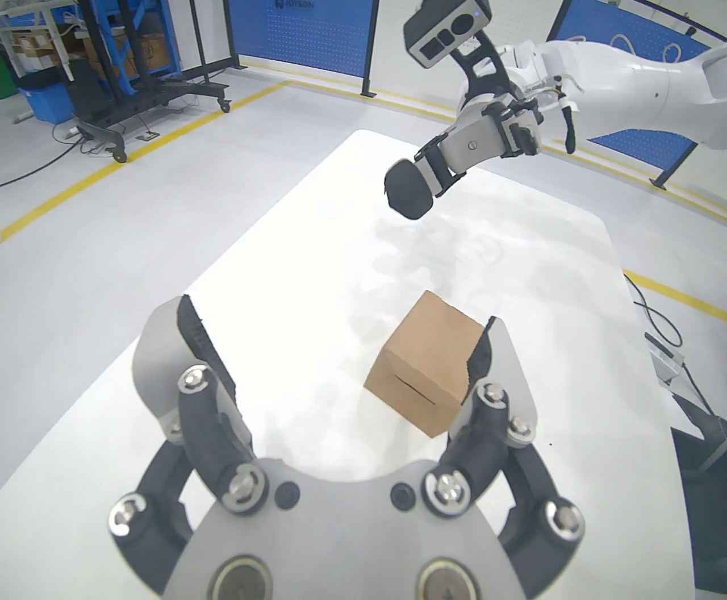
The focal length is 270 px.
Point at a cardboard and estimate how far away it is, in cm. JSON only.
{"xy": [417, 374], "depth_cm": 20.5}
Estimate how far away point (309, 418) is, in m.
0.24
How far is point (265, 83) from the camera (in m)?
2.66
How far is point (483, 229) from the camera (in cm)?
47.0
